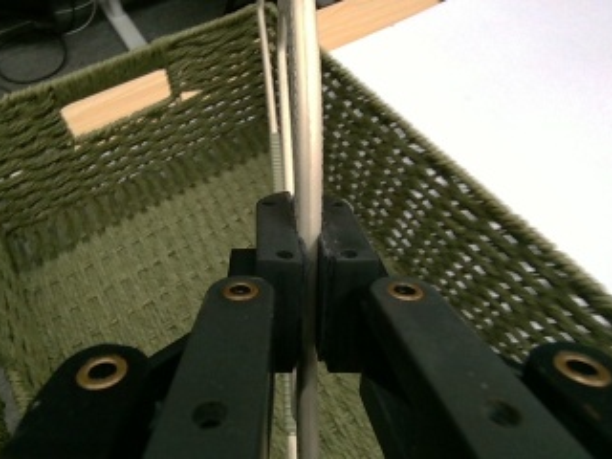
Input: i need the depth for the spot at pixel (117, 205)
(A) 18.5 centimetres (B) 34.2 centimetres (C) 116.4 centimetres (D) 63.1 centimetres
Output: (B)
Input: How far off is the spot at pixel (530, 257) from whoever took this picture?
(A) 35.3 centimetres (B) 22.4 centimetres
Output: (B)
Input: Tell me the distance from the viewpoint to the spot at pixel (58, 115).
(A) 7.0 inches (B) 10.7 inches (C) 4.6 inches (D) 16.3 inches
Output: (B)
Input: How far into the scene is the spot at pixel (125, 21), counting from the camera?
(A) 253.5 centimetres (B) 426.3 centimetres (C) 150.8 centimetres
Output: (C)
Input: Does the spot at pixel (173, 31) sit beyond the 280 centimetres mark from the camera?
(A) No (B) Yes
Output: (A)
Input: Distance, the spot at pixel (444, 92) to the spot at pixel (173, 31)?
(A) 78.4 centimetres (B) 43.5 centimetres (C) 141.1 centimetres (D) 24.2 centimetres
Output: (C)
